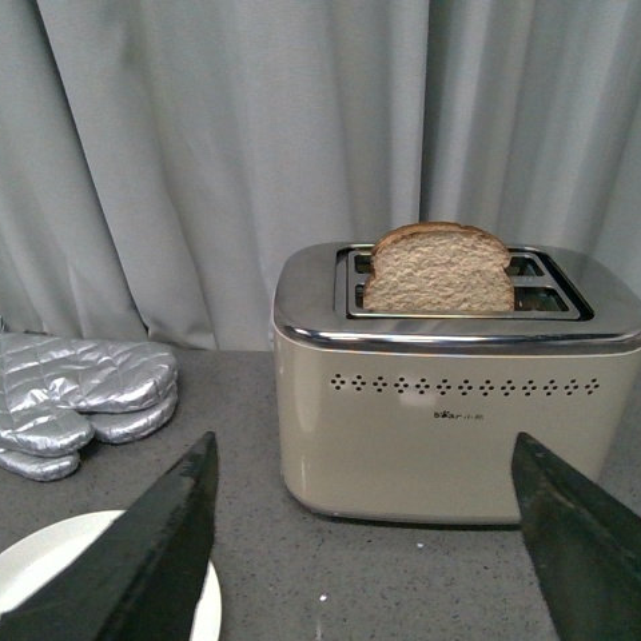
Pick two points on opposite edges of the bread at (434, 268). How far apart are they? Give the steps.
Real size ≈ 9.1 cm
Endpoints: (371, 268), (508, 268)
Size in the image = 508 − 371 = 137 px
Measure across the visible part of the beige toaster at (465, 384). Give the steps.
Real size ≈ 23.1 cm
Endpoints: (277, 382), (631, 387)
Size in the image = √((631 − 277)² + (387 − 382)²) = 354 px
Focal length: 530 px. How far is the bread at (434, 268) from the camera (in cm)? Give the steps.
Depth = focal length × real size ÷ size in the image = 530 × 9.1 ÷ 137 = 35.2 cm
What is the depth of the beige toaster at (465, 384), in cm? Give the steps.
Depth = focal length × real size ÷ size in the image = 530 × 23.1 ÷ 354 = 34.6 cm
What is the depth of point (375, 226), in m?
0.570
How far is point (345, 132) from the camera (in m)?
0.505
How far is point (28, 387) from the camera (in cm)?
52.2
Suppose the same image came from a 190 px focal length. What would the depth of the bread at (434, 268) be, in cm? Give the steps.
Depth = focal length × real size ÷ size in the image = 190 × 9.1 ÷ 137 = 12.6 cm
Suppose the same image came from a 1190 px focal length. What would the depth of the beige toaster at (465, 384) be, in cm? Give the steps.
Depth = focal length × real size ÷ size in the image = 1190 × 23.1 ÷ 354 = 77.7 cm
